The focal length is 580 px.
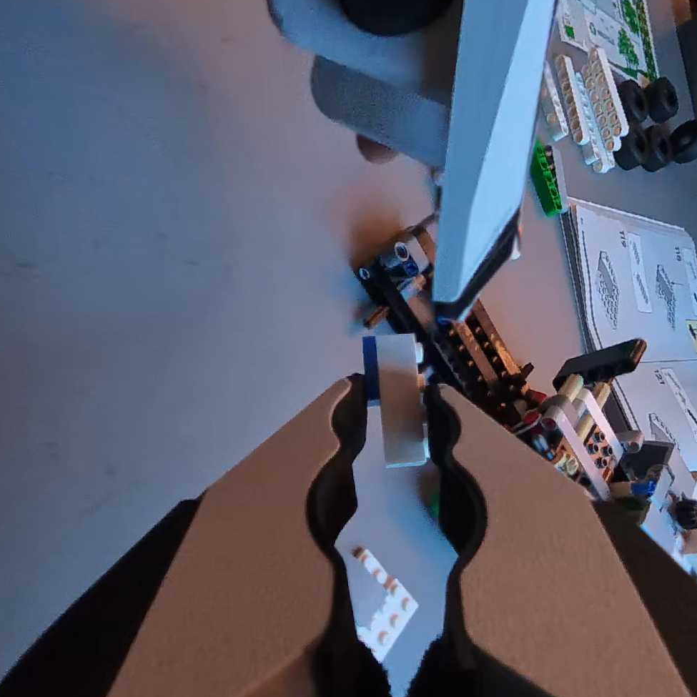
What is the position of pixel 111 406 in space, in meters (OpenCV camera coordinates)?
(-0.070, 0.020, 0.180)

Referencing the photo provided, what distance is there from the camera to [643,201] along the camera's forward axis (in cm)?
42.5

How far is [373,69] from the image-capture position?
13.0cm

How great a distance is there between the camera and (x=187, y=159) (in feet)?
0.720

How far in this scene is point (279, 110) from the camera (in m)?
0.250

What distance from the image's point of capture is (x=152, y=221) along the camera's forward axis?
0.674 feet

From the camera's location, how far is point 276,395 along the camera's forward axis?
0.211 metres

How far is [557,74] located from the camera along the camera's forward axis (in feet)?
1.273

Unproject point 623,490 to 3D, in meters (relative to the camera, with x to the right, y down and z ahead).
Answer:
(0.119, 0.063, 0.232)

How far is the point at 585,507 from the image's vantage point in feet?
0.286

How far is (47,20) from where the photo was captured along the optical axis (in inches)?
8.10
